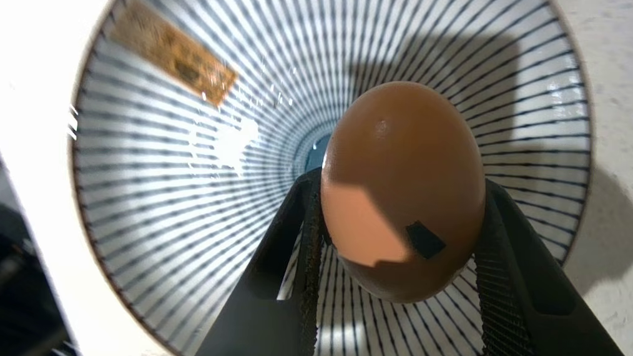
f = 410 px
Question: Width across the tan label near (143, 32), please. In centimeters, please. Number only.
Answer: 1.4

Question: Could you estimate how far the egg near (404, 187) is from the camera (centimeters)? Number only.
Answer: 8.9

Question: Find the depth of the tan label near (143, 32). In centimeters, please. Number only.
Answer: 12.4

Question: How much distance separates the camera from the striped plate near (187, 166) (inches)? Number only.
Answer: 5.7

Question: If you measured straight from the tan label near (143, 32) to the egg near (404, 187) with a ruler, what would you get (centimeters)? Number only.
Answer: 9.8

